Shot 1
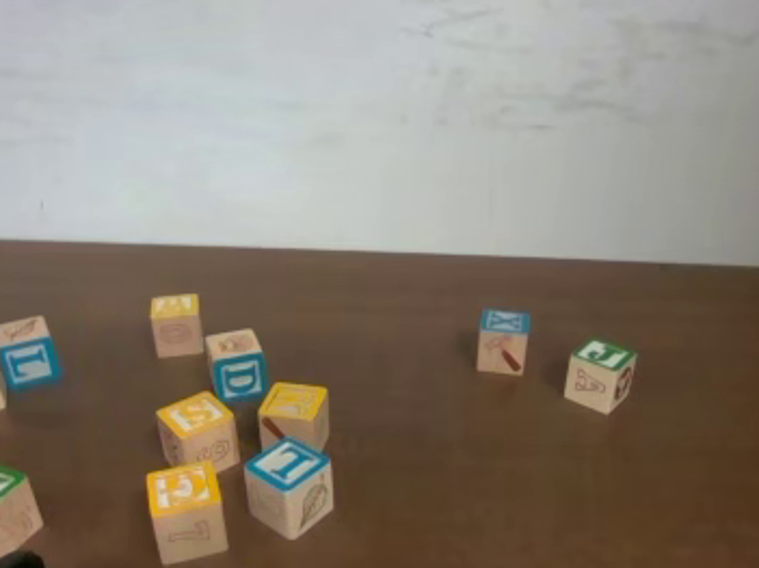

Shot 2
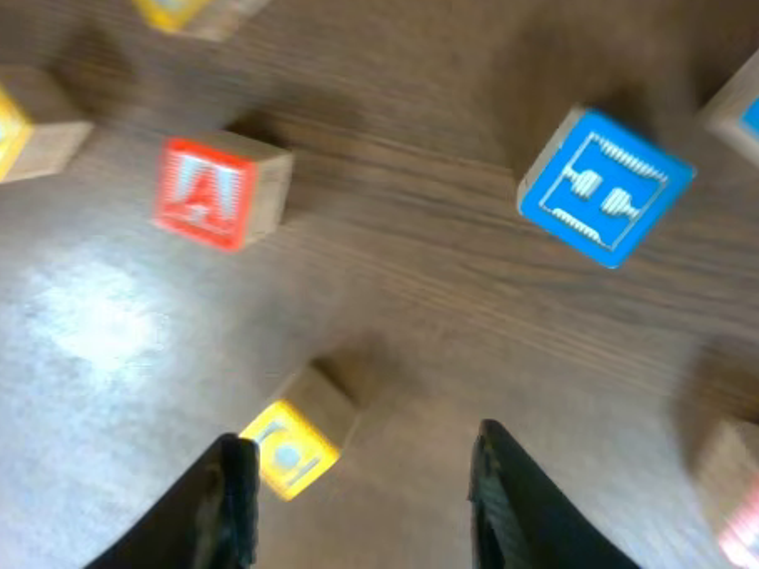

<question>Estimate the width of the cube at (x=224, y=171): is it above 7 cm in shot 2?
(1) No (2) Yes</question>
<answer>1</answer>
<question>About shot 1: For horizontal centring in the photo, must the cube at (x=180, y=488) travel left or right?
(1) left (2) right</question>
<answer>2</answer>
